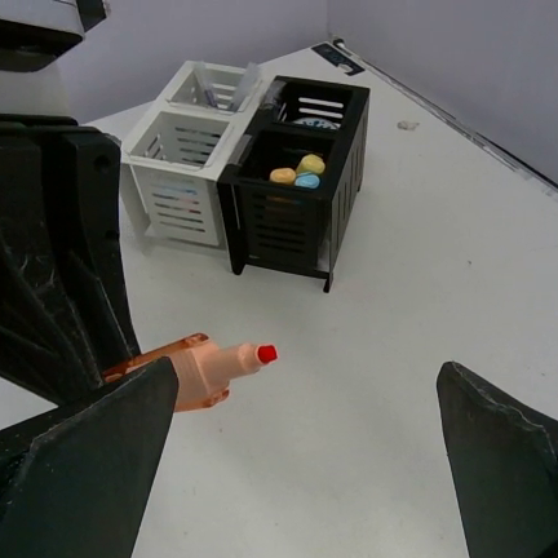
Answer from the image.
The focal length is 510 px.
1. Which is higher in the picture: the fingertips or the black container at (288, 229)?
In the picture, the black container at (288, 229) appears higher than the fingertips.
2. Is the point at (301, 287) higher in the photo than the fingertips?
Yes.
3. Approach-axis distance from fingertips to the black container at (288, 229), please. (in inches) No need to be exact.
The fingertips would come level with the black container at (288, 229) after a forward move of 12 in.
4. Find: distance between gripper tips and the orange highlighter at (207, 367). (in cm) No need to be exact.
Straight-line range from the fingertips to the orange highlighter at (207, 367): 4 cm.
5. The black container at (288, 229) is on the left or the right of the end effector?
To line up with the black container at (288, 229), the gripper must shift left.
